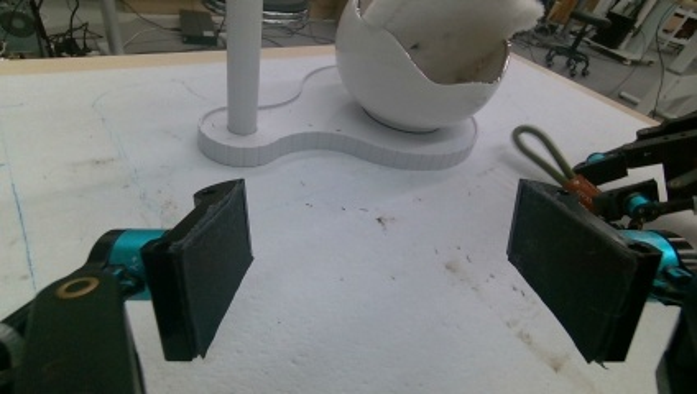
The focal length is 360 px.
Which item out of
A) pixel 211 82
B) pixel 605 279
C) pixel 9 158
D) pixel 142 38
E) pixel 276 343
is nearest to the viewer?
pixel 605 279

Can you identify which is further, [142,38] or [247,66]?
[142,38]

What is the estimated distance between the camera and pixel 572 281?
0.257 ft

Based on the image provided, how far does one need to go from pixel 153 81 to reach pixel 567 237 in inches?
12.99

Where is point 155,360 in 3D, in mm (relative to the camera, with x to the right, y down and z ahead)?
(-78, 66, 142)

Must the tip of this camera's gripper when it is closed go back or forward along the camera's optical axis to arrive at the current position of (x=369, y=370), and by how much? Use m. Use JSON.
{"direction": "forward", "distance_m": 0.043}

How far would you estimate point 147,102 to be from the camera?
0.278m

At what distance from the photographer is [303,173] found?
0.828 ft

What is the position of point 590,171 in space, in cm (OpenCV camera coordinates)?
(20.9, -2.2, 30.5)

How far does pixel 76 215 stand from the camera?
0.609 ft

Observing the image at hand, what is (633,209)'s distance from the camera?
26.2 cm

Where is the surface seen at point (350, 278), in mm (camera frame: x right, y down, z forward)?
(1, 44, 193)

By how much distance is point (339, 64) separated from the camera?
0.917 ft

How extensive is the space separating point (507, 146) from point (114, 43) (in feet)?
5.663

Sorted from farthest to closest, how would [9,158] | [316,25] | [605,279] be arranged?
[316,25], [9,158], [605,279]

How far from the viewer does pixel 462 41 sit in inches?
10.89

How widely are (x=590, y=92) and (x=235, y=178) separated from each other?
571 mm

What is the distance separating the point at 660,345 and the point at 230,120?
0.295 metres

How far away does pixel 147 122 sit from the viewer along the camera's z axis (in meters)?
0.259

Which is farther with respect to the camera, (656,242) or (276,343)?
(276,343)

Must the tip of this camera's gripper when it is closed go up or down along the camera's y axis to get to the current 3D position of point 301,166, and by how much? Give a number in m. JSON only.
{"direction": "up", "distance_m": 0.029}

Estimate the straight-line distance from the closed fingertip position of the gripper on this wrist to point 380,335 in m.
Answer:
0.082

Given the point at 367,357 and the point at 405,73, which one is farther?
the point at 405,73

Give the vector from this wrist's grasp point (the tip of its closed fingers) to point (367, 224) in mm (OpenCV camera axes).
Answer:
(2, 10, 113)

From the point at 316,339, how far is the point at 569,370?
0.421ft

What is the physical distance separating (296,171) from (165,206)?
0.087 m

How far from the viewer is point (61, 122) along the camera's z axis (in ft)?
0.786
